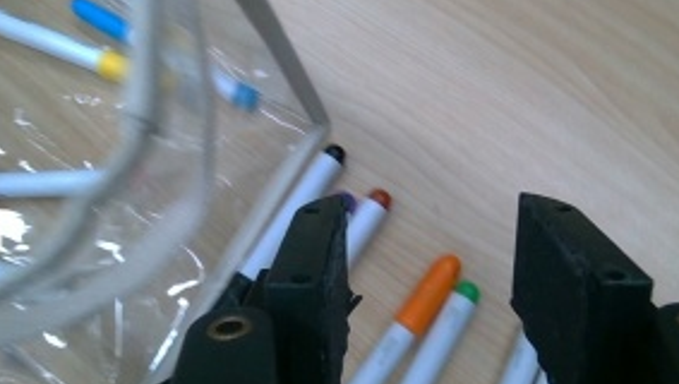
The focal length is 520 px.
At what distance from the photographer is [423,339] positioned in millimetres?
271

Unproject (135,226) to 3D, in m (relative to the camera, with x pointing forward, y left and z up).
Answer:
(0.304, 0.113, -0.020)

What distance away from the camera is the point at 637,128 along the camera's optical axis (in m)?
0.305

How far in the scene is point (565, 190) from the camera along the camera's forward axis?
0.296m

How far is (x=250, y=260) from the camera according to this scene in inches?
11.08

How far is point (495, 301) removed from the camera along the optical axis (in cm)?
28.0

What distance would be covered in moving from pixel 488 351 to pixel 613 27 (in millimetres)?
225

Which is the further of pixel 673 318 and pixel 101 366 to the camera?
pixel 101 366

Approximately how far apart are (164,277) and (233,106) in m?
0.107

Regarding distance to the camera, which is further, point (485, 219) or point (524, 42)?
point (524, 42)

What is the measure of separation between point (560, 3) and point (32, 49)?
34.0cm

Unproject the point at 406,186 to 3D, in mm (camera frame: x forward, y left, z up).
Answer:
(303, -40, 3)

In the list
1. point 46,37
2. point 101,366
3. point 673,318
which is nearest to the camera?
point 673,318

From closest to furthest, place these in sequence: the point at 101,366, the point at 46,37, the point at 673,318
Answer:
1. the point at 673,318
2. the point at 101,366
3. the point at 46,37

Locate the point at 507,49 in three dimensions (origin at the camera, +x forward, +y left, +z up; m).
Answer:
(0.327, -0.108, 0.092)

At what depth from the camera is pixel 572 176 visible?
0.980ft

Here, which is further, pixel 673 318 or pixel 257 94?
pixel 257 94

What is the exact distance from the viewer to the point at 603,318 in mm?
68

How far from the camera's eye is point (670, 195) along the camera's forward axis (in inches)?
11.45

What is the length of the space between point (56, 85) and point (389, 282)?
0.236 m

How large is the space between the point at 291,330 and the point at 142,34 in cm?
7.0

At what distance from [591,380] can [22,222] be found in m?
0.320

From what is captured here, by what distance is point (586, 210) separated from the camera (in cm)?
29.2
